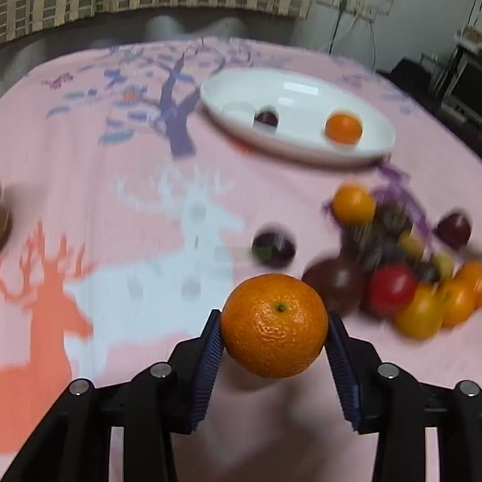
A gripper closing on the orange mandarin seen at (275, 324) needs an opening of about 4.2 centimetres.
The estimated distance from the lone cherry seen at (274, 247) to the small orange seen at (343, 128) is 19.8 centimetres.
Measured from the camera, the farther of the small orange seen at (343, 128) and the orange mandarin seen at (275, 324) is the small orange.
